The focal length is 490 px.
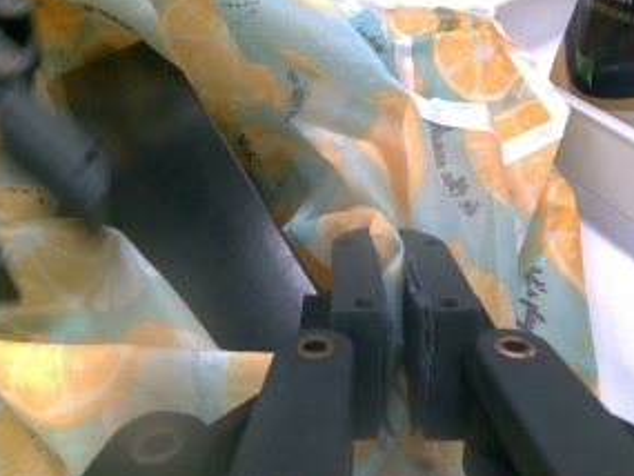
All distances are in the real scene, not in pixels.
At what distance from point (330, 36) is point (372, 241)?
76 mm

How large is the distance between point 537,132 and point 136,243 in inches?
5.46

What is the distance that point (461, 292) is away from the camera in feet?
0.260

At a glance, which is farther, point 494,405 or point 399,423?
point 399,423

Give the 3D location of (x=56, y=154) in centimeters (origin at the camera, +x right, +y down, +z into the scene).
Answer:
(-5.4, -1.7, 10.4)

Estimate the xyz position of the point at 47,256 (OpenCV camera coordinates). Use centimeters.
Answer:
(-7.0, 0.5, 12.9)

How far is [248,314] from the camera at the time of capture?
0.114 meters

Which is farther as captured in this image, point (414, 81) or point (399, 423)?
point (414, 81)

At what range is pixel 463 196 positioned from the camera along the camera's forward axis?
12.4 centimetres

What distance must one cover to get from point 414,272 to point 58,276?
0.094 meters

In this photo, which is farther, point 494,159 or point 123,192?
point 123,192

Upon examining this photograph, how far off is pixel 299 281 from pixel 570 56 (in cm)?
14.8

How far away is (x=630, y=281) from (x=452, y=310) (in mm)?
127

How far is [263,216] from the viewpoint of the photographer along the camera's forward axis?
137 mm

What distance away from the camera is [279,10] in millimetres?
152

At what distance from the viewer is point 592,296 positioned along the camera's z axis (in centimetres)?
16.4

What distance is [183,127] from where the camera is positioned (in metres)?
0.182

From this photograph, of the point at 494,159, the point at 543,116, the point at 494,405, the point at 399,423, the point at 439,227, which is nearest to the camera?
the point at 494,405

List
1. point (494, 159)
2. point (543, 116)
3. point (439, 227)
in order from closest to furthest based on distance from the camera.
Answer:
point (439, 227) < point (494, 159) < point (543, 116)

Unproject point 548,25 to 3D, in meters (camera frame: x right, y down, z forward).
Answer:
(0.125, -0.114, 0.253)

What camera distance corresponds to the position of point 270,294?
0.115m

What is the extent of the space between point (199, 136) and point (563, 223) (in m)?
0.127

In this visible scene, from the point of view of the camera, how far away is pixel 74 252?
0.425ft
